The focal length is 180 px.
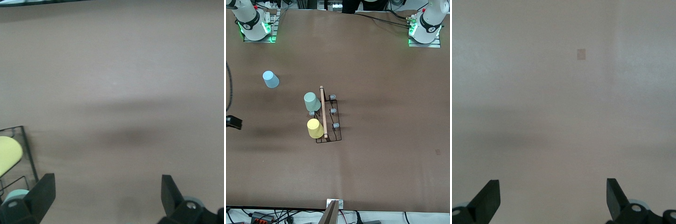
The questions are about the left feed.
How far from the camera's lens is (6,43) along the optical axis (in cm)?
48.9

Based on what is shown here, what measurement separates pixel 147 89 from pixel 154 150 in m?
0.166

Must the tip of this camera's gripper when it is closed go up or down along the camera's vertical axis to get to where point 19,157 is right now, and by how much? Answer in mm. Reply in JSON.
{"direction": "down", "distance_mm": 47}

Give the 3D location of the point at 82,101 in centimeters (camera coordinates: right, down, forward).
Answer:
(-7.8, -2.9, 48.7)

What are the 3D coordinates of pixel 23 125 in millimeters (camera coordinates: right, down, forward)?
(-246, 38, 513)

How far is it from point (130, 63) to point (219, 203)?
456 mm

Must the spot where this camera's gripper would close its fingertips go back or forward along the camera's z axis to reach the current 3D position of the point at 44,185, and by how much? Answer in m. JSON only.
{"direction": "back", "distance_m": 0.032}

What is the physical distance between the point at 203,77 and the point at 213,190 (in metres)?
0.311

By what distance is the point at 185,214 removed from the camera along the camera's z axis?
0.094 meters

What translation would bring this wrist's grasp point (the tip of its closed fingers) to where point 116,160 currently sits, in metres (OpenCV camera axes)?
(0.015, 0.074, 0.334)

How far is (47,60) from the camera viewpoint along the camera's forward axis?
0.483m

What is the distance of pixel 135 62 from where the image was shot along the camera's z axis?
460 millimetres

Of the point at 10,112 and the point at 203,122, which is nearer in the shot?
the point at 203,122

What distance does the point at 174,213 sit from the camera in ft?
0.320

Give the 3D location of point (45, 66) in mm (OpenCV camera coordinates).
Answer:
(-175, -121, 486)

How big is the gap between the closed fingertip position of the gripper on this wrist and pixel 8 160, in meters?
0.324

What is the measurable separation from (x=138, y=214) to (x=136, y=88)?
0.362 m

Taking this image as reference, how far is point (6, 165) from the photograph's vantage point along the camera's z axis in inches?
15.43

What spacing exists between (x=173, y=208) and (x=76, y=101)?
40.9 centimetres

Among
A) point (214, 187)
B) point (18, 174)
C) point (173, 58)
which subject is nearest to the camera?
point (173, 58)

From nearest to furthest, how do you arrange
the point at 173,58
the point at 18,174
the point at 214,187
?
the point at 173,58, the point at 214,187, the point at 18,174

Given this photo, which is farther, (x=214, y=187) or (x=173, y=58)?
(x=214, y=187)

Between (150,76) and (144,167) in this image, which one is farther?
(144,167)

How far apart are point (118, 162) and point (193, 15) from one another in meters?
0.424

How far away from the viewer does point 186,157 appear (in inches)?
18.77

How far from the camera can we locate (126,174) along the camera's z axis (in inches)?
19.69

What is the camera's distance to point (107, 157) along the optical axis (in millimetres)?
500
